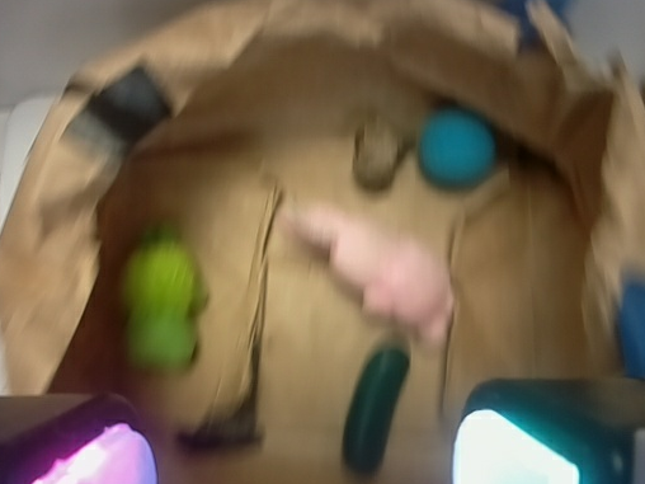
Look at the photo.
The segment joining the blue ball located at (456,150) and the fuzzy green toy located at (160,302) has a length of 17.4 centimetres.
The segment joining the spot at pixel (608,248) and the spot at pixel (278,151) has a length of 17.4 centimetres.
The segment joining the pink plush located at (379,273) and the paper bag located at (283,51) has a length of 11.3 centimetres.
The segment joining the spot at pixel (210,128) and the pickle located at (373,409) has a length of 18.2 centimetres.
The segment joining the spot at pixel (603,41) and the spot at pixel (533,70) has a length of 6.8 centimetres.
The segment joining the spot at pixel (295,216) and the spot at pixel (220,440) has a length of 13.3 centimetres.
